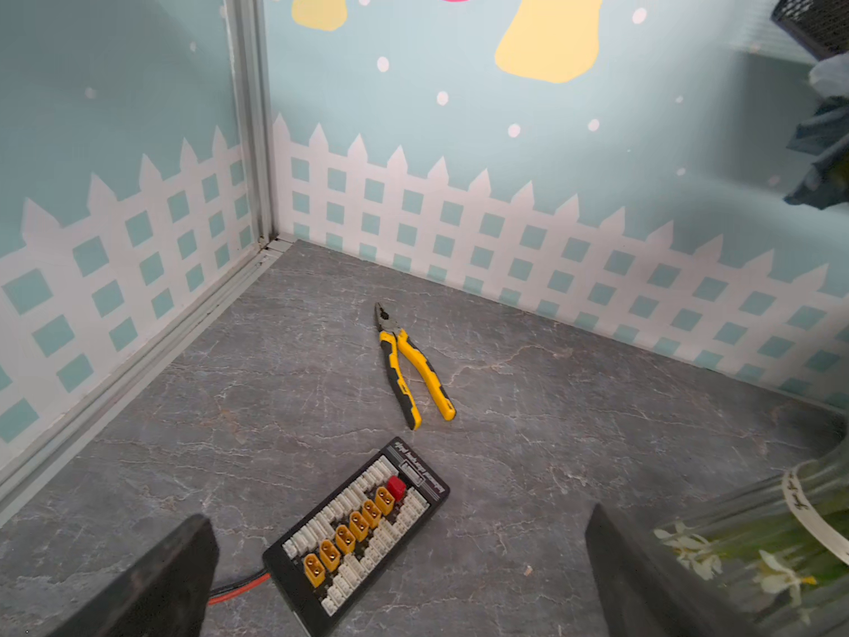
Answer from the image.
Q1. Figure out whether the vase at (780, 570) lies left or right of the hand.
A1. right

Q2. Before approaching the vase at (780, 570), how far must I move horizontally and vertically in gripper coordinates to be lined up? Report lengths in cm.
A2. right by 23.6 / down by 14.4

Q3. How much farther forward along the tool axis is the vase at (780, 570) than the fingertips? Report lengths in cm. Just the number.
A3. 8.1

